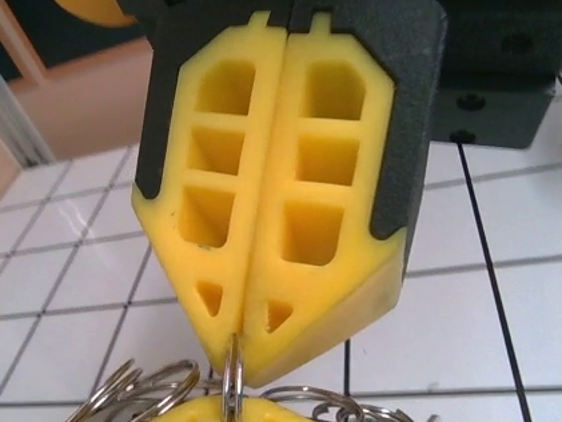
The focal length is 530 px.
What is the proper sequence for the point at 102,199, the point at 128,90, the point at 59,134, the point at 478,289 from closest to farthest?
the point at 478,289 < the point at 102,199 < the point at 128,90 < the point at 59,134

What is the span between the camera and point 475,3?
11.5 centimetres

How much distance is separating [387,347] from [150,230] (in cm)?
29.3

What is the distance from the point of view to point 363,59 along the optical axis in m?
0.09

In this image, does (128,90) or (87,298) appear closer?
(87,298)

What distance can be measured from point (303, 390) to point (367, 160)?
27.8 centimetres

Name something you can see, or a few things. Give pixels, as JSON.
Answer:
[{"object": "keyring", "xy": [234, 386]}]

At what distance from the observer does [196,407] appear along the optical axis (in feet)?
0.28

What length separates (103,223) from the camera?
0.58 m

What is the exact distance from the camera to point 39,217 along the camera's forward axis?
0.64m

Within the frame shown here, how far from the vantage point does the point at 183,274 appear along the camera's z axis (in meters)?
0.10

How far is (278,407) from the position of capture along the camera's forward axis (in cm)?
8.5

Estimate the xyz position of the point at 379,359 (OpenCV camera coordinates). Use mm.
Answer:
(65, 99, 354)

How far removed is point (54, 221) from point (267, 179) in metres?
0.60

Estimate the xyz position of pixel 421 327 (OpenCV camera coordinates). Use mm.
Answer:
(94, 79, 365)

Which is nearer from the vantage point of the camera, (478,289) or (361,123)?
(361,123)

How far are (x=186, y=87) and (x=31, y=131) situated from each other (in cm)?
80.5

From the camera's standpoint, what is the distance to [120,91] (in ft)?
2.47
